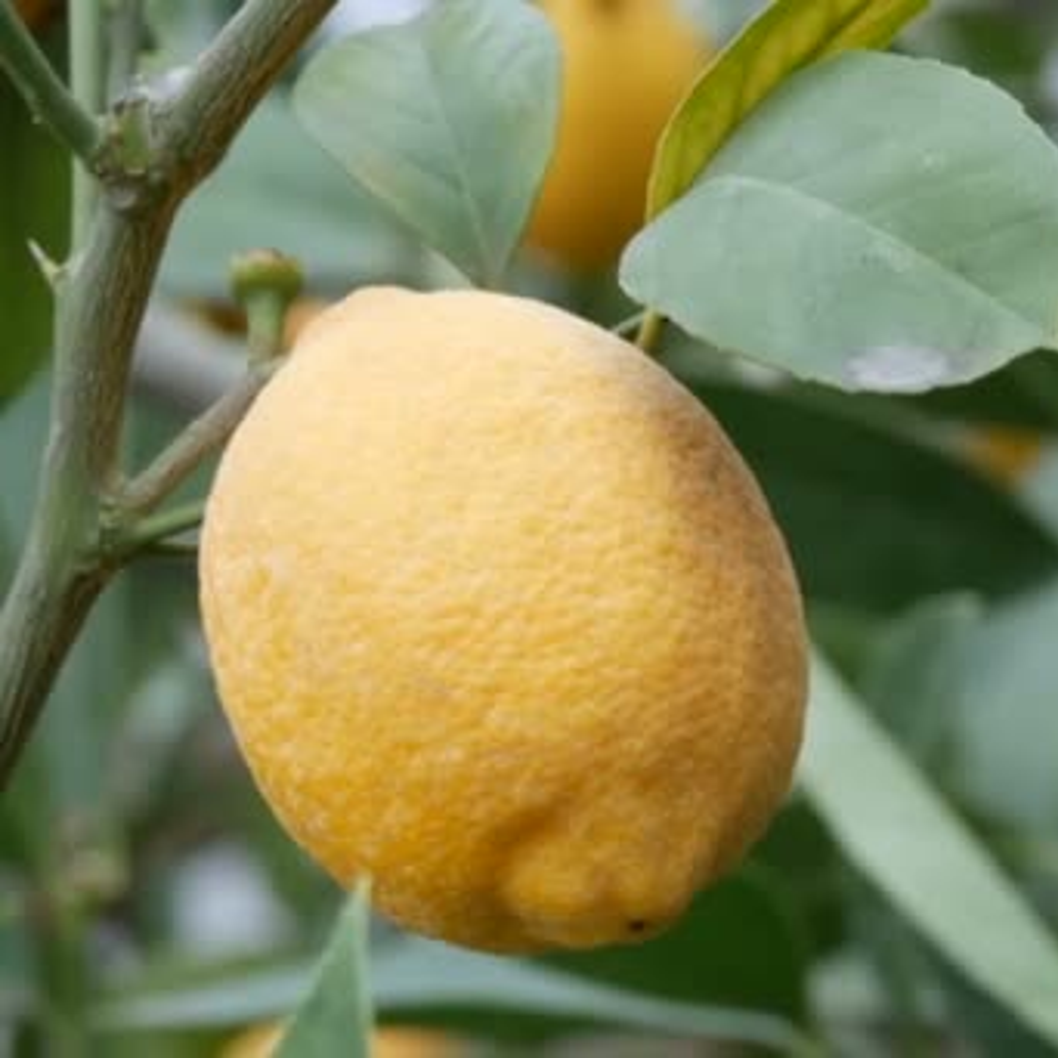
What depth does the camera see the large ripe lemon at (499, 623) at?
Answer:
51.5 cm
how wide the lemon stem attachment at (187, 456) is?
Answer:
0.5 cm
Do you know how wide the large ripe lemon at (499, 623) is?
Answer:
6.7 cm
